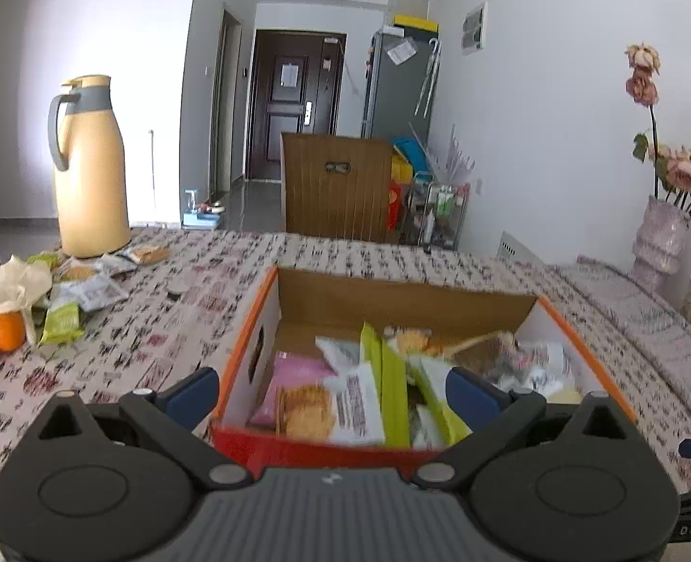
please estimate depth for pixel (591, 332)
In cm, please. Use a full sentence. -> Along the camera's viewing axis, pixel (591, 332) is 47.1 cm out.
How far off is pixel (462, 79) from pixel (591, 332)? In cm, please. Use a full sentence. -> A straight line from pixel (591, 332) to pixel (462, 79) would be 220.6 cm long.
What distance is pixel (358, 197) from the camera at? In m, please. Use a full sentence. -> The z-distance from the camera to pixel (358, 197) is 1.203 m.
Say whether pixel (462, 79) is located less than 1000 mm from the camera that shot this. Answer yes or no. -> no
